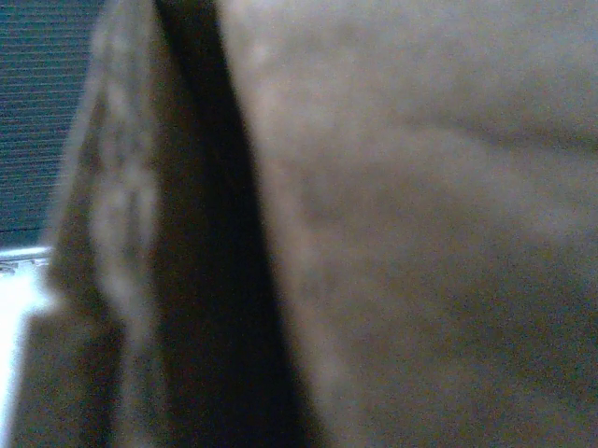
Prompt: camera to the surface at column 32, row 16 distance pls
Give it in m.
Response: approximately 0.219m

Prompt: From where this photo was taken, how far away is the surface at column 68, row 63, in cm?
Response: approximately 21.7cm

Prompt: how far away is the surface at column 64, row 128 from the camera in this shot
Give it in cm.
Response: approximately 21.2cm

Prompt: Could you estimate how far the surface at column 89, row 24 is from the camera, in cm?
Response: approximately 22.1cm

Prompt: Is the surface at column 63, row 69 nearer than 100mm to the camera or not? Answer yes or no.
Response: no

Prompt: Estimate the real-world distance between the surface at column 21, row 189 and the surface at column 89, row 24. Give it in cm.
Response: approximately 10.7cm

